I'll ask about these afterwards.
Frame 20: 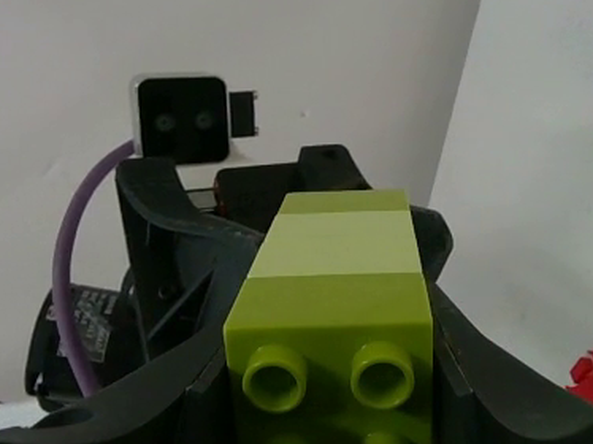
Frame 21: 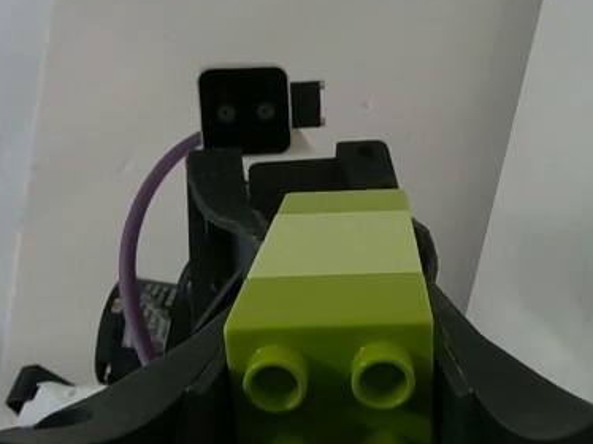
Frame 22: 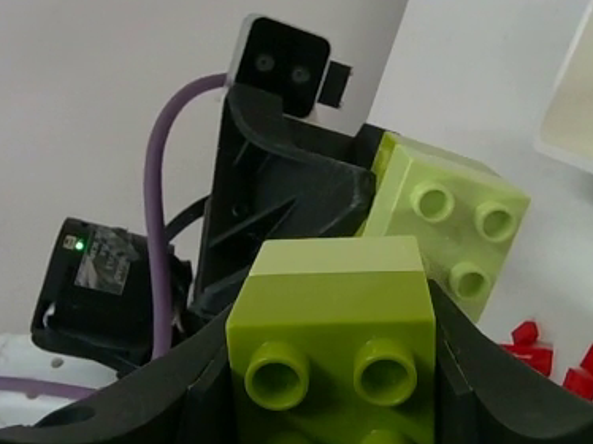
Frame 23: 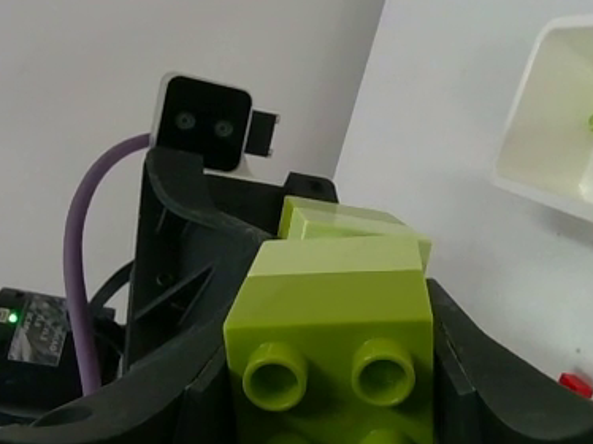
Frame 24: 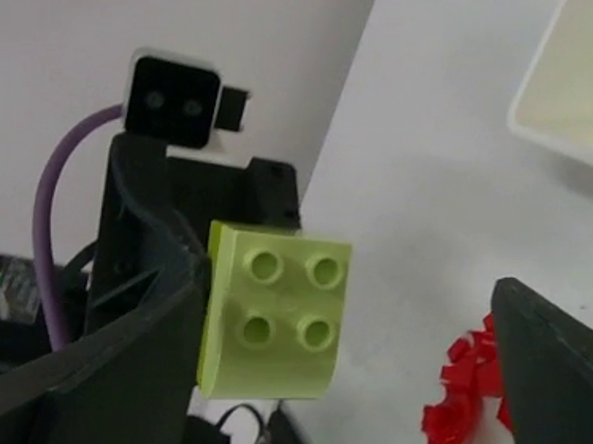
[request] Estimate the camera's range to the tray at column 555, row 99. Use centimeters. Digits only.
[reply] 32.7
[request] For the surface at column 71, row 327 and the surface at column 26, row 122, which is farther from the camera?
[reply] surface at column 26, row 122
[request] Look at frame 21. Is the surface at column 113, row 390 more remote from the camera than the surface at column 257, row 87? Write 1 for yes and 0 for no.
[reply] 0
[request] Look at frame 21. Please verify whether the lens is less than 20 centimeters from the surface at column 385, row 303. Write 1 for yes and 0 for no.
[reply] 1
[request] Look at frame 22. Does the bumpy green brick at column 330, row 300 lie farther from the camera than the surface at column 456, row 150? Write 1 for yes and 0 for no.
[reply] 0
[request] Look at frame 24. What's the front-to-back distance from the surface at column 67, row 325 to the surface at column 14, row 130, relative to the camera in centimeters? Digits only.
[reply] 39.5
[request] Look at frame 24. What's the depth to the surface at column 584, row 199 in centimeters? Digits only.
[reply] 34.4
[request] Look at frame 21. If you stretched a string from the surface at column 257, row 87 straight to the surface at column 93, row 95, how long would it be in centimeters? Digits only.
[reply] 53.3
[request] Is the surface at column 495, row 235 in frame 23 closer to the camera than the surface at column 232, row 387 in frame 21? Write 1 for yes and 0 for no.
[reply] 0
